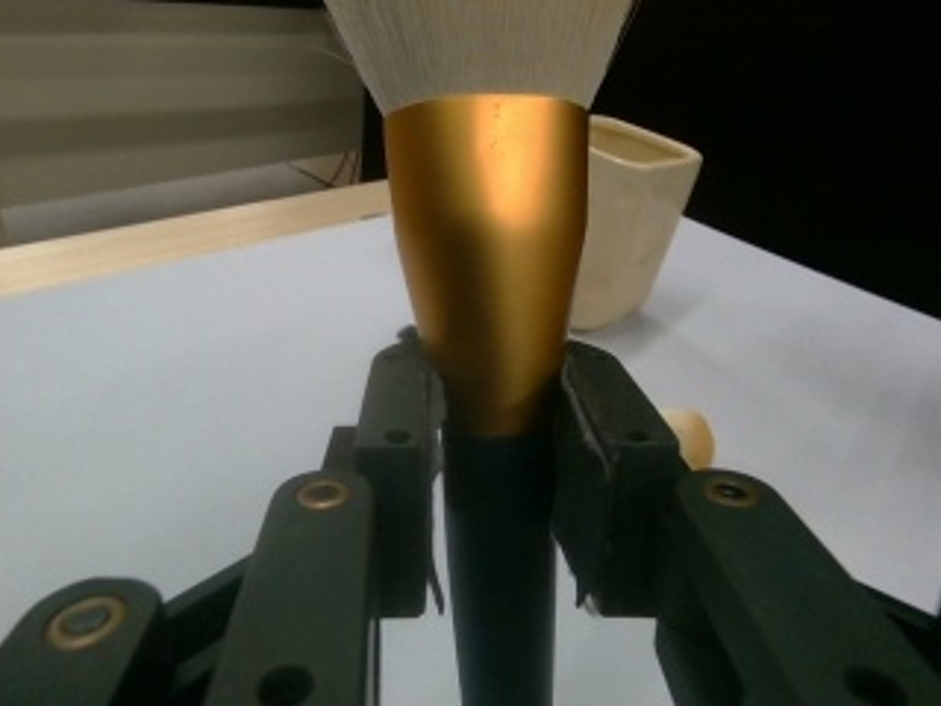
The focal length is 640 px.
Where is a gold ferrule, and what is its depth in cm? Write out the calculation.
Location: (486, 154)
Opposite edges: (486, 95), (486, 433)
Size in pixels = 433 - 95 = 338 px
Actual size ≈ 4.0 cm
Depth = focal length × actual size / size in pixels = 640 × 4.0 / 338 = 7.6 cm
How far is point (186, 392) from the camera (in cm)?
29.2
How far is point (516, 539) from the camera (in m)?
0.082
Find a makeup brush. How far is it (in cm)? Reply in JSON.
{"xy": [483, 69], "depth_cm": 7.1}
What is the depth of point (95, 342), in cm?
31.2
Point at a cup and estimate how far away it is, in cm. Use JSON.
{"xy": [642, 169], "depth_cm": 32.5}
